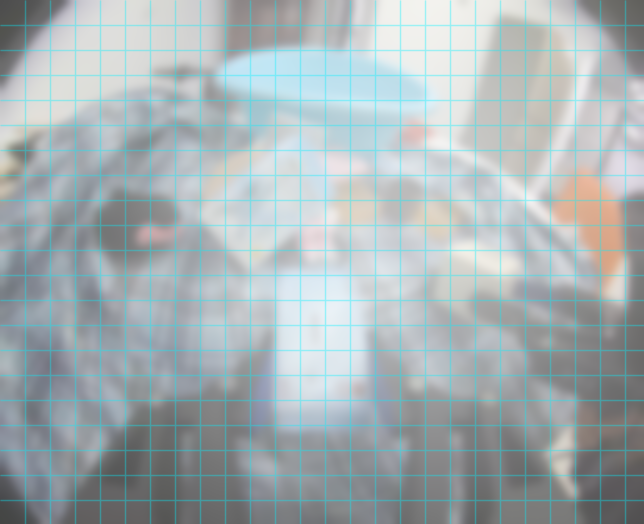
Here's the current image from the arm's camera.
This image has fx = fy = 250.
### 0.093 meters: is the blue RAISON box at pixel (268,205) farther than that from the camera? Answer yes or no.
yes

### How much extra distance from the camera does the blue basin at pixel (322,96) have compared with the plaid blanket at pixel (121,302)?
0.075 meters

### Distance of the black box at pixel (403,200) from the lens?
0.223 meters

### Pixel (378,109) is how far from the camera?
0.190 meters

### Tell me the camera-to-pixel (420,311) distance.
0.178 meters

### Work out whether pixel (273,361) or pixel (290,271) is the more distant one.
pixel (290,271)

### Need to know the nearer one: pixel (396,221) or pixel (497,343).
pixel (497,343)

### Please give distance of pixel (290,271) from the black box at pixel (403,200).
0.147 meters

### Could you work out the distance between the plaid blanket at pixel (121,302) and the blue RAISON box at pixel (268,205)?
0.114 meters

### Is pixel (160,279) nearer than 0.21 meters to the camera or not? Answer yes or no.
yes

